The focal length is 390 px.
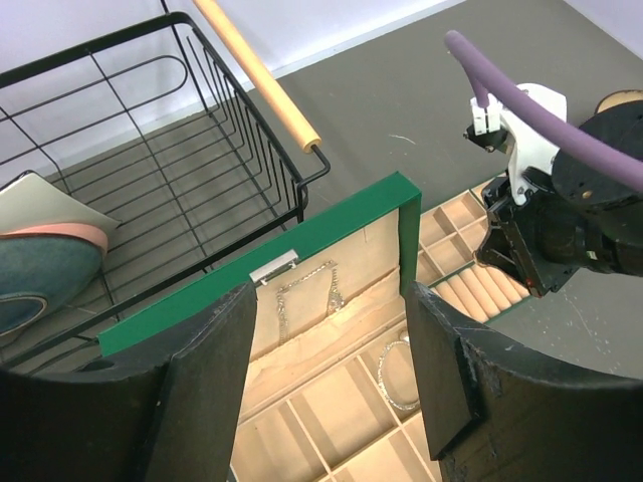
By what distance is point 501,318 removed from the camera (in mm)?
461

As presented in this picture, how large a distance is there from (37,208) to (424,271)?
39.6cm

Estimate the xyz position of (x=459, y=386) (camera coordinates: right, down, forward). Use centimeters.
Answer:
(2.9, 3.2, 8.6)

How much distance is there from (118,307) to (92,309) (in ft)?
0.568

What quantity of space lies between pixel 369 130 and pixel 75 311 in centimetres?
45.0

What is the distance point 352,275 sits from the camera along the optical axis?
339 millimetres

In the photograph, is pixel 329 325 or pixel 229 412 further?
pixel 329 325

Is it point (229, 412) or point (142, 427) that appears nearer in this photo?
point (142, 427)

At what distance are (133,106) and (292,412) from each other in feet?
1.459

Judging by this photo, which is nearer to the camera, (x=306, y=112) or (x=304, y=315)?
(x=304, y=315)

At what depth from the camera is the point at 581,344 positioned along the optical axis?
447 mm

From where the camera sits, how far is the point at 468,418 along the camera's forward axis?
0.080 metres

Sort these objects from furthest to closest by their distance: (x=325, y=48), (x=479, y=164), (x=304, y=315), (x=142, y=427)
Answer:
1. (x=325, y=48)
2. (x=479, y=164)
3. (x=304, y=315)
4. (x=142, y=427)

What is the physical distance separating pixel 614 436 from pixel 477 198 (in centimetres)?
50.2

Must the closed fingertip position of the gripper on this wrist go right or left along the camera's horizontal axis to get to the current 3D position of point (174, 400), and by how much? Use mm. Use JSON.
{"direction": "left", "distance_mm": 30}

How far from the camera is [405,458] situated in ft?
1.293

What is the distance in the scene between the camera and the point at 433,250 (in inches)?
19.44

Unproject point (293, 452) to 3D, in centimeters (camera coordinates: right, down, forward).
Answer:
(-3.3, 21.5, 39.7)

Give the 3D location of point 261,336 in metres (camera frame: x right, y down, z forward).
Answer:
(-0.054, 0.079, 0.325)

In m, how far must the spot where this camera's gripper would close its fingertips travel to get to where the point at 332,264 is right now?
0.161

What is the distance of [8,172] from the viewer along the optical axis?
511mm

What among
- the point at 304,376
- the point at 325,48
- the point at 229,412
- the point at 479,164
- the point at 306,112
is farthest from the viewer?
the point at 325,48

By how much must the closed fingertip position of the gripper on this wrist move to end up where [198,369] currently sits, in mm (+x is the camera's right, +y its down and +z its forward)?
(-29, 9, -63)

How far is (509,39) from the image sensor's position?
2.179ft

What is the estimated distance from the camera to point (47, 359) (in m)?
0.438

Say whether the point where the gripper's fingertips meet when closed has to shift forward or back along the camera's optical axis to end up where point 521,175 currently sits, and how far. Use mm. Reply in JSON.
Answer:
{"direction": "forward", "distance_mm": 122}

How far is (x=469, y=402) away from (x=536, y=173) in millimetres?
236
